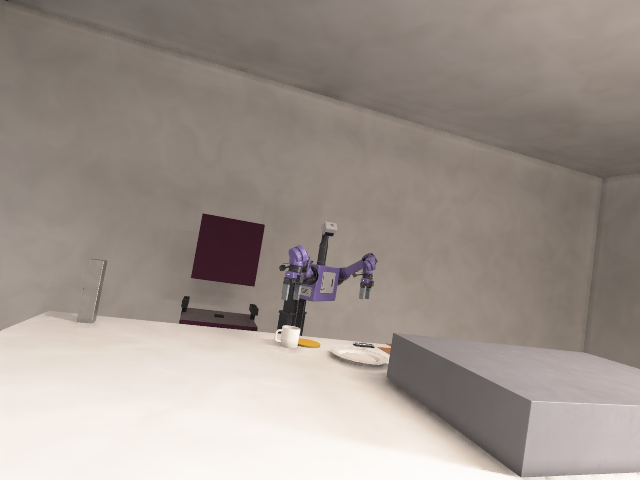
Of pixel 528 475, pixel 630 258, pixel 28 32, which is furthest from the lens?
pixel 630 258

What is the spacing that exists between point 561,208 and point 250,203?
4.518 m

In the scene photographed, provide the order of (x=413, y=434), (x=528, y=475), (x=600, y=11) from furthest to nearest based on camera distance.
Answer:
(x=600, y=11) → (x=413, y=434) → (x=528, y=475)

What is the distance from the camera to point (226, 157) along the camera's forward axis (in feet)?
13.199

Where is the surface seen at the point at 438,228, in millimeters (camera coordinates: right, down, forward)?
(1546, -150, 4785)

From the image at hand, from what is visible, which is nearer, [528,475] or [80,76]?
[528,475]

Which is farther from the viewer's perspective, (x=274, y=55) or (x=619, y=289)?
(x=619, y=289)

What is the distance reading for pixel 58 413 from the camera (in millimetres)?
819

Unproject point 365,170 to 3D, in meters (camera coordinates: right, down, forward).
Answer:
(0.558, -0.852, 4.499)

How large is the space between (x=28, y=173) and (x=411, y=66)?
12.394ft

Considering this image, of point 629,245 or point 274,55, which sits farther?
point 629,245

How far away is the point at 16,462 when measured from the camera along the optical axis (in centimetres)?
63.5

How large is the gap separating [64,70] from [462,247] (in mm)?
4912

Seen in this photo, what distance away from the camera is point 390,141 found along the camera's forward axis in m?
4.603

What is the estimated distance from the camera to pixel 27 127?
11.467 feet

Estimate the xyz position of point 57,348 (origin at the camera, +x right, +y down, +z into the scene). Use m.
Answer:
(-0.885, 0.366, 1.237)

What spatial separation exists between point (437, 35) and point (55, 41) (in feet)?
11.776

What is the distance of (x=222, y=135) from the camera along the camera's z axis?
4.014 metres

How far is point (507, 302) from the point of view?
5.087 meters

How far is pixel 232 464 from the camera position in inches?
28.79

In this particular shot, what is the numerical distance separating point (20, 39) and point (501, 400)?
478.1 centimetres

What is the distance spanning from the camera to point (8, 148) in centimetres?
344.9

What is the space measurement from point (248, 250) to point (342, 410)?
2639 millimetres
